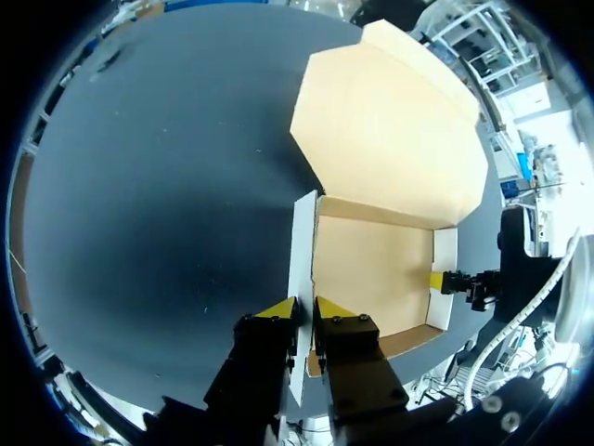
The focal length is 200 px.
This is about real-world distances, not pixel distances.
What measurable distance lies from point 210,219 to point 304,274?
9.7 cm

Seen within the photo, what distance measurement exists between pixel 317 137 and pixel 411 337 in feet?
0.80

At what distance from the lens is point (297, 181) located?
17.9 centimetres

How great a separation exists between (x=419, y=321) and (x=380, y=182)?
0.685ft

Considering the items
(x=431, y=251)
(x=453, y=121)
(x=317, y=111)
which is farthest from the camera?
(x=431, y=251)

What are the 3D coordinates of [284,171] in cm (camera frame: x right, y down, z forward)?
(-2.0, -5.5, 17.6)

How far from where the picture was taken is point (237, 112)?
0.536 feet

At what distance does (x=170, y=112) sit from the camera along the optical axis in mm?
141

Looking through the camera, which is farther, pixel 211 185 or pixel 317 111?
pixel 211 185

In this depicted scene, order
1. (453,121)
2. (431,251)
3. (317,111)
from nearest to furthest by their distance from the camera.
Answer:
(317,111), (453,121), (431,251)

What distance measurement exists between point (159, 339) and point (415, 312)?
0.31m

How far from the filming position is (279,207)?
6.81 inches

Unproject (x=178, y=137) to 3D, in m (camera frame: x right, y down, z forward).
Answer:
(-0.124, -0.091, 0.145)

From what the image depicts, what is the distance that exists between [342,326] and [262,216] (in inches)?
4.68

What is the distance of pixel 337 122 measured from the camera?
123 mm

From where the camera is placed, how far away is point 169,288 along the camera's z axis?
0.14m

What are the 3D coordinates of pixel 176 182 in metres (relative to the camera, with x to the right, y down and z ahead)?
(-0.116, -0.043, 0.145)

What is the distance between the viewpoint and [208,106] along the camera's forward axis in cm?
15.4

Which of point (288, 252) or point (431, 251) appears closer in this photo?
point (288, 252)

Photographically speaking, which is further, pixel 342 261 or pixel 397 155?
pixel 342 261

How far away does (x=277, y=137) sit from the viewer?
17.5 cm

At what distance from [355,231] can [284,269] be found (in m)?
0.08

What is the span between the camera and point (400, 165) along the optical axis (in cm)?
14.6
